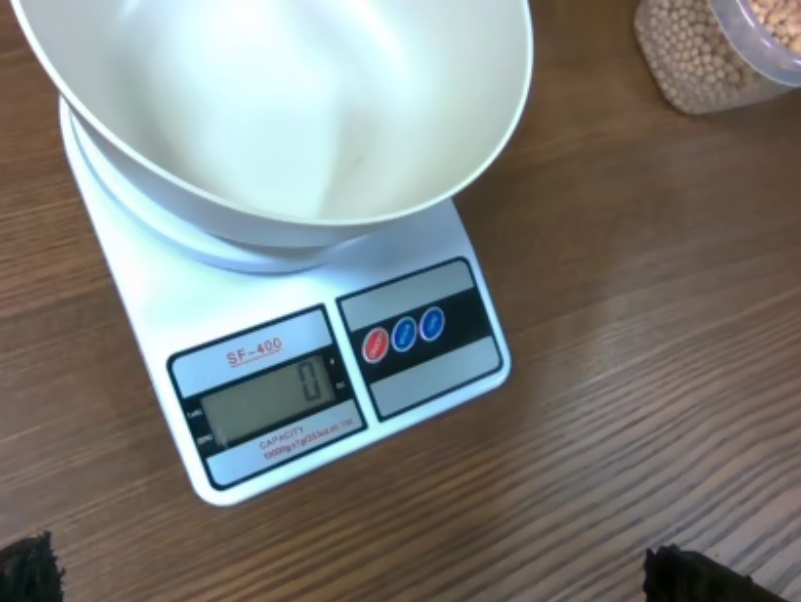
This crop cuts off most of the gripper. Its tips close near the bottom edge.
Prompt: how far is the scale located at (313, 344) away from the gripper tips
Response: Approximately 17.2 centimetres.

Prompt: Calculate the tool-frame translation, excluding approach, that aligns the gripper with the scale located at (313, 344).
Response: Left: 2.2 centimetres, then down: 4.0 centimetres.

